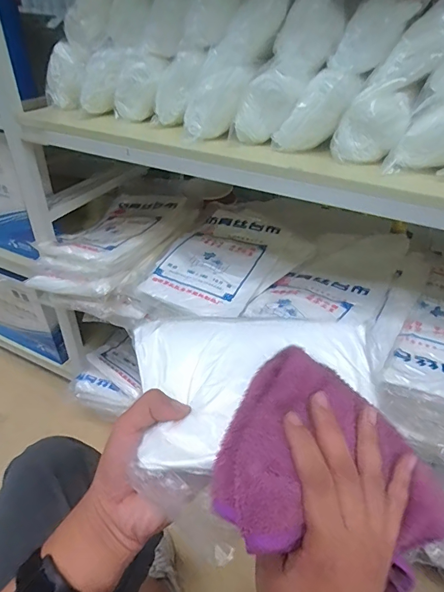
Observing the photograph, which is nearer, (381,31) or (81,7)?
(381,31)

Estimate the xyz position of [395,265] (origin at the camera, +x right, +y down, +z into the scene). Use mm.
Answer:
(347, -61, 797)

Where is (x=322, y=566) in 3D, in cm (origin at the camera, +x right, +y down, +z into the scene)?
(5.9, 15.9, 23.4)

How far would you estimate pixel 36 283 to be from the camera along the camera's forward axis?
0.892 meters

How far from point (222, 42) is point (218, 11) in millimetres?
39

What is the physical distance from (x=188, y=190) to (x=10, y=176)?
443mm

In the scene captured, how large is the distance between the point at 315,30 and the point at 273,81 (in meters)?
0.085

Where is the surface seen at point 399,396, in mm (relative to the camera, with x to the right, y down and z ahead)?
(272, 154, 612)

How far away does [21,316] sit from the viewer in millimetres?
1239

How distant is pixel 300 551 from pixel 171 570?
0.727 m

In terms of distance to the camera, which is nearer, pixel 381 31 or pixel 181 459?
pixel 181 459

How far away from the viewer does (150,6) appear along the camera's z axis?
2.139ft

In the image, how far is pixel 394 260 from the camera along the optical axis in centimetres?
81.1

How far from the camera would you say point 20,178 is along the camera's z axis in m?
0.892

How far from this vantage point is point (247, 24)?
571mm

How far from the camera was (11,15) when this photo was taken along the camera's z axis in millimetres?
752

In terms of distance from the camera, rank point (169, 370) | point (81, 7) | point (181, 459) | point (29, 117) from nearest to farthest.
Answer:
point (181, 459), point (169, 370), point (81, 7), point (29, 117)

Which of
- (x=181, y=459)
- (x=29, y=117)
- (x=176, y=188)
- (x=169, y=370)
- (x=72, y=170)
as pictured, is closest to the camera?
(x=181, y=459)

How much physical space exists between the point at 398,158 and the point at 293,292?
32.1 centimetres

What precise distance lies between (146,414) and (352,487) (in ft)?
0.523

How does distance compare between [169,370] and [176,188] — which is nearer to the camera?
[169,370]

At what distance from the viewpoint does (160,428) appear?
1.033 ft

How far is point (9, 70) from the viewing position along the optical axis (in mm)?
708
